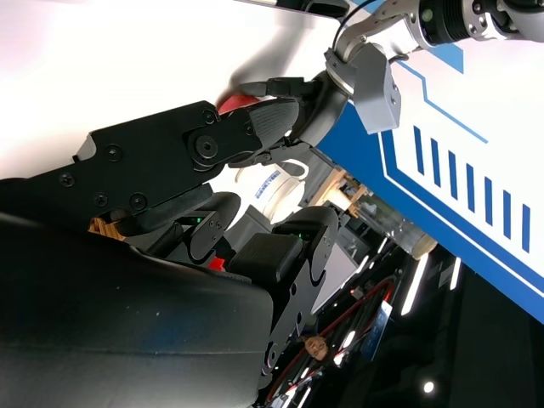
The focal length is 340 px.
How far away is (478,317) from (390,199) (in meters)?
3.13

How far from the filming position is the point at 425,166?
1.07 metres

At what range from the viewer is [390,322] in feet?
14.72

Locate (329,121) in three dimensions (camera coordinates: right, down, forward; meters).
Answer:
(0.065, -0.101, 0.400)

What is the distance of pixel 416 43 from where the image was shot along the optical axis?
36.1 centimetres

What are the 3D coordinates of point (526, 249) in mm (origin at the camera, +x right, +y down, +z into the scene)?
(778, 133, 1022)

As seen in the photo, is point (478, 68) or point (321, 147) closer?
point (478, 68)

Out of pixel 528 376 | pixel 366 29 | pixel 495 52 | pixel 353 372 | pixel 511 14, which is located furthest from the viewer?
pixel 353 372

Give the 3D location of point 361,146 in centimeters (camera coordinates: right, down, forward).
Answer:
(29.6, -20.4, 114.0)

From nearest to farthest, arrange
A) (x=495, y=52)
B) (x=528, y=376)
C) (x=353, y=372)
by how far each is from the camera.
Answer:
(x=495, y=52)
(x=528, y=376)
(x=353, y=372)

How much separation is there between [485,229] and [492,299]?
3081mm

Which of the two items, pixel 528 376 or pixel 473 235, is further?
pixel 528 376

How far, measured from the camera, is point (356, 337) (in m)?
4.57

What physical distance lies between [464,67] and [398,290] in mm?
4333

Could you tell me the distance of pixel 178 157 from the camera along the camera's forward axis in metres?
0.08

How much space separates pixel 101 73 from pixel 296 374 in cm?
503.4

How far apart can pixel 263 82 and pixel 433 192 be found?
0.89 m

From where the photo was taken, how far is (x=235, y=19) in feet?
0.95

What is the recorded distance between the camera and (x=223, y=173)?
1.709 feet

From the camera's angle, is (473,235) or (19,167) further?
(473,235)

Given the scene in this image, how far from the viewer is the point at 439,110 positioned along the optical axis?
974mm

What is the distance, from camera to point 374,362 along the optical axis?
4.24 metres

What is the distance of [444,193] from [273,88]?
89.1 centimetres
